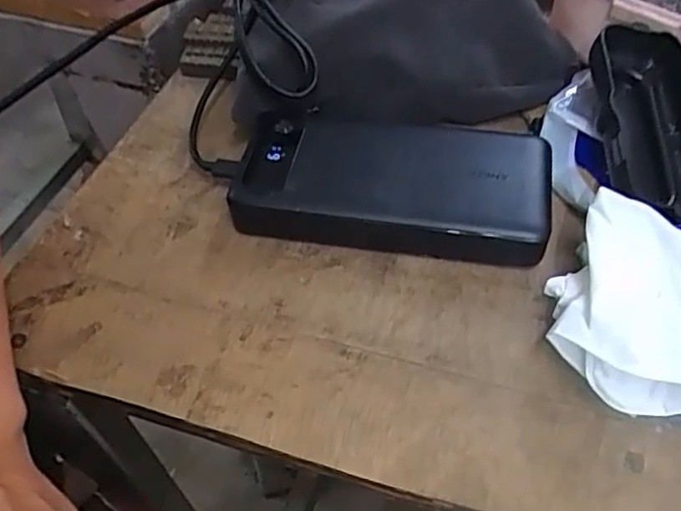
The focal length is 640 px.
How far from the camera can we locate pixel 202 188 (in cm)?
34.8

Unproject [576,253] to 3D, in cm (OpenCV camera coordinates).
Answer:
(11.5, -0.1, 30.8)

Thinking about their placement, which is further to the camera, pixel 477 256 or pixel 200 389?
pixel 477 256

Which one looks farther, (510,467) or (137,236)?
(137,236)

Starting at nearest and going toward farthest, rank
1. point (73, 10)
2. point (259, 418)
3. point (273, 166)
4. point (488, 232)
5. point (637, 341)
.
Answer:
point (637, 341) < point (259, 418) < point (488, 232) < point (273, 166) < point (73, 10)

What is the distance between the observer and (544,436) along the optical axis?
0.260 meters

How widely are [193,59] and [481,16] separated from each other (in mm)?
180

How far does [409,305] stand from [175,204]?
0.136 metres

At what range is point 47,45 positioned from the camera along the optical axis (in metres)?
0.574

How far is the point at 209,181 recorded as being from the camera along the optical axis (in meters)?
0.349

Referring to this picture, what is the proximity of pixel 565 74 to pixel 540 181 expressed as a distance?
93 mm

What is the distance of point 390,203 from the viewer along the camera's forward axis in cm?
30.9

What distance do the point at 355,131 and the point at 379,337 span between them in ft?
0.376

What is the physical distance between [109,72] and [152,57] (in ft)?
0.188

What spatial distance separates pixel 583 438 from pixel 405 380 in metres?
0.076

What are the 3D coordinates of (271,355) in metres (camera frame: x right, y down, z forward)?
(-0.031, 0.044, 0.287)

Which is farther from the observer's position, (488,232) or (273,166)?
(273,166)

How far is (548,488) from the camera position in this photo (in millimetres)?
246

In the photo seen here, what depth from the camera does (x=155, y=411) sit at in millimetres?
275

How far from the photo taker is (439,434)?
26.0cm

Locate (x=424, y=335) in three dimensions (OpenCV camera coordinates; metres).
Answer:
(0.038, 0.036, 0.288)

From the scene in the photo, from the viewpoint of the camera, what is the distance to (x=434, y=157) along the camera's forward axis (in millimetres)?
323

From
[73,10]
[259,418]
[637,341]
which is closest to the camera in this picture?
[637,341]
